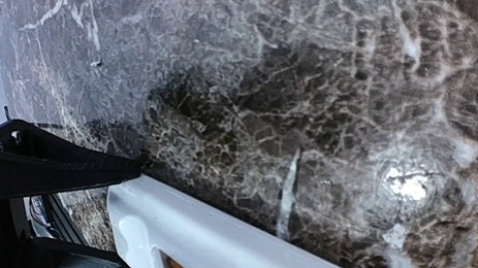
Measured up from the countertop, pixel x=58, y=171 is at 4 cm.
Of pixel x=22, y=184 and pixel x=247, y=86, pixel x=247, y=86 is lower.
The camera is 7 cm above the countertop.
